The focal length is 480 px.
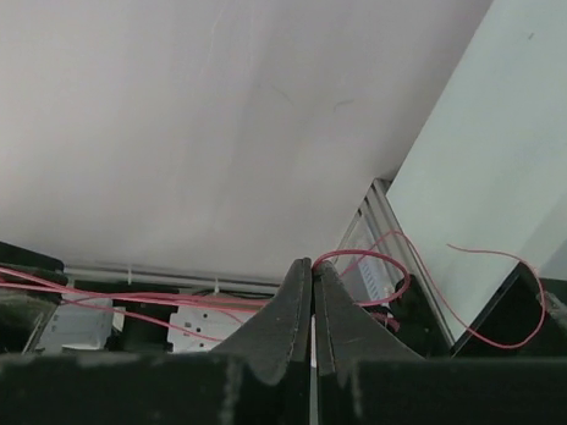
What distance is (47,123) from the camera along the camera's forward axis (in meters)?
0.693

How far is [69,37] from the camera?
0.617 metres

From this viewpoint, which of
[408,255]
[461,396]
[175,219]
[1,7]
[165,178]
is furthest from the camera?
[175,219]

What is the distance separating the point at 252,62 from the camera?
26.42 inches

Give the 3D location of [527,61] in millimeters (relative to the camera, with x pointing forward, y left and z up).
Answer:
(525, -280, 174)

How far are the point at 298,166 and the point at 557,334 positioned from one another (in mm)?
477

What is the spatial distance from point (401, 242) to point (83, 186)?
1.653 feet

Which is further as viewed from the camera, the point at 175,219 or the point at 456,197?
the point at 175,219

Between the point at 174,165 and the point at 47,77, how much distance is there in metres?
0.211

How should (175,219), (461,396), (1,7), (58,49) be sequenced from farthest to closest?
(175,219), (58,49), (1,7), (461,396)

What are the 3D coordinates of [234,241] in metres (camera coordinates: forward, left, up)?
(0.895, 0.090, -0.053)

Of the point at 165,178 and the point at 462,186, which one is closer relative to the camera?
the point at 462,186

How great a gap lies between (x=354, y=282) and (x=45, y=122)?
21.78 inches

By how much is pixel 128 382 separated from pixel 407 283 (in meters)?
0.653

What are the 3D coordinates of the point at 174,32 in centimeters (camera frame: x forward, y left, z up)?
(63.1, 14.2, 23.5)

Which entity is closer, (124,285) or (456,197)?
(456,197)

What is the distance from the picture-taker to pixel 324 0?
62.5cm

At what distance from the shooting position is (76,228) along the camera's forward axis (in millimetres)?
827

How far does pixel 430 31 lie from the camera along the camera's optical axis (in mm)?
670

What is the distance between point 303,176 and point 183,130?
0.699 feet

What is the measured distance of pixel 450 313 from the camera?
0.596 metres

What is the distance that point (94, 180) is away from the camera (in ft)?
2.512

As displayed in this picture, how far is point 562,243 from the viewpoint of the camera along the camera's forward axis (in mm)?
448
